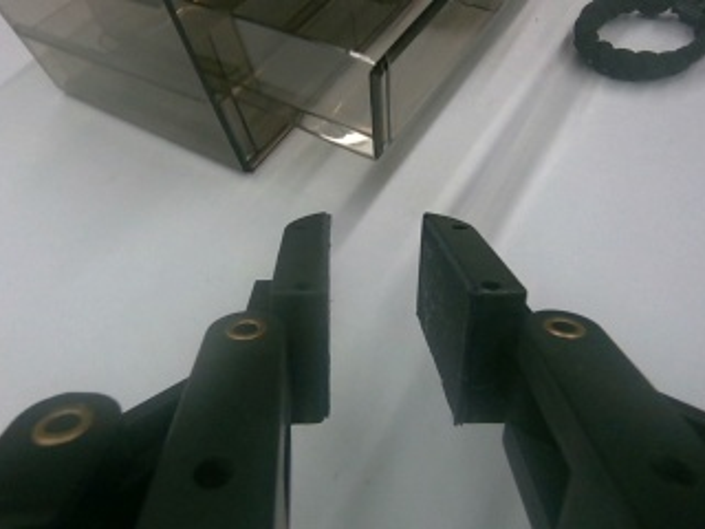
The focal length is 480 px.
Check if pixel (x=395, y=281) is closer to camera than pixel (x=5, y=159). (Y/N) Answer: Y
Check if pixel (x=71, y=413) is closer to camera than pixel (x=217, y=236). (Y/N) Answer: Y
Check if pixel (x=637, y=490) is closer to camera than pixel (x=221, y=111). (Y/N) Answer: Y
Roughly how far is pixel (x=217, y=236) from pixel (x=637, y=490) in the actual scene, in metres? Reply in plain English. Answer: It's about 0.153 m.
